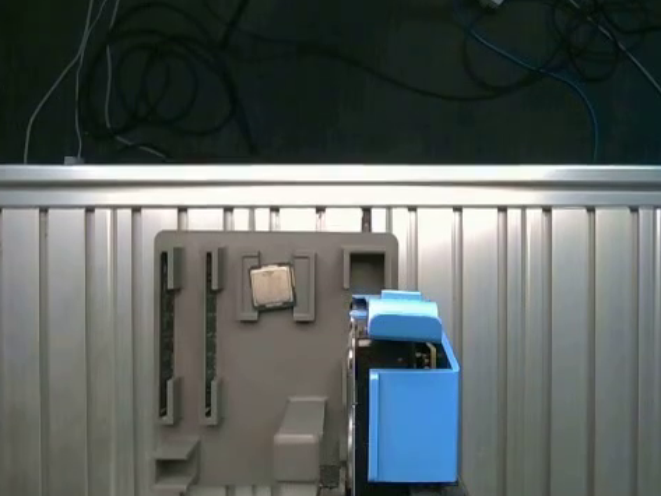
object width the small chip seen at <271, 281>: 3 centimeters
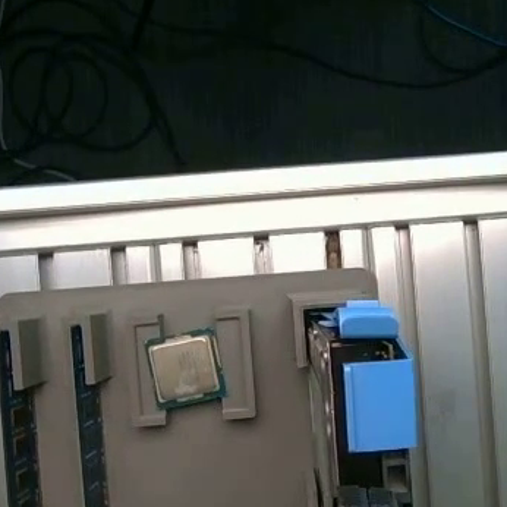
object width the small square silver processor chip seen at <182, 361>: 4 centimeters
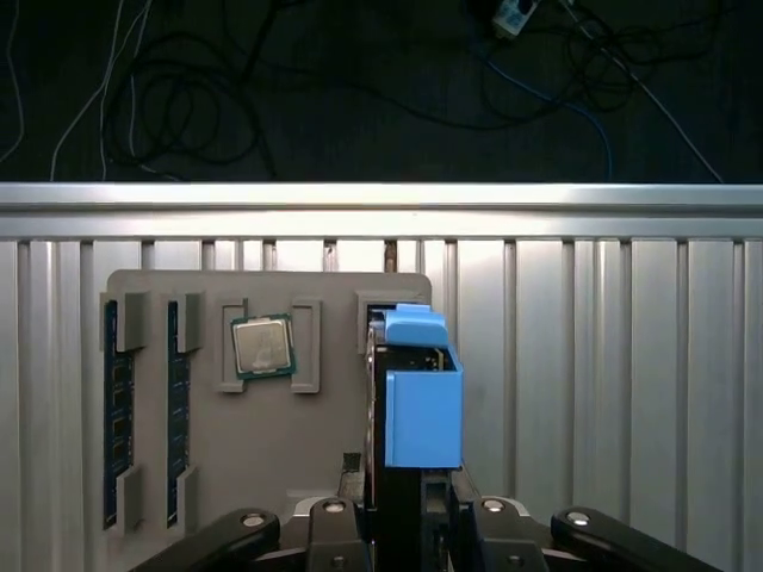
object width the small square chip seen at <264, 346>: 4 centimeters
